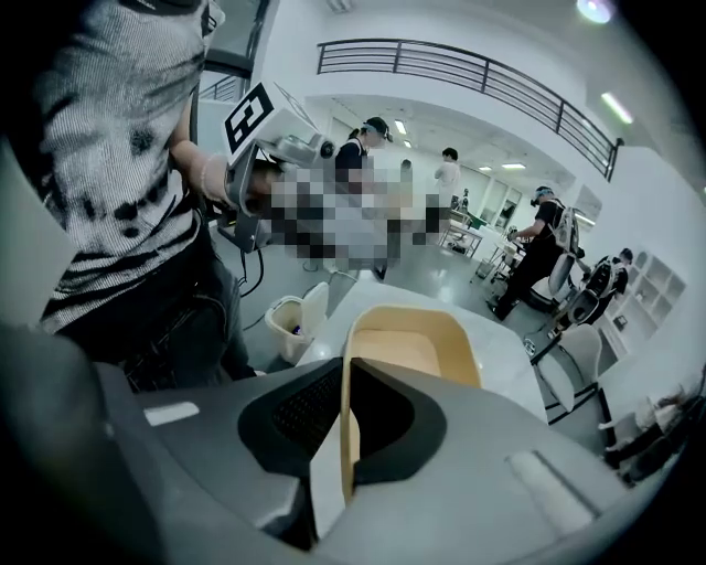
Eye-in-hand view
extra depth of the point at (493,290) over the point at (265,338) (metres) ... 0.89
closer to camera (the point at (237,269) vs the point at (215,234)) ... point at (237,269)
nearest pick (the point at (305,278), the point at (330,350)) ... point at (330,350)
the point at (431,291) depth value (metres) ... 1.75
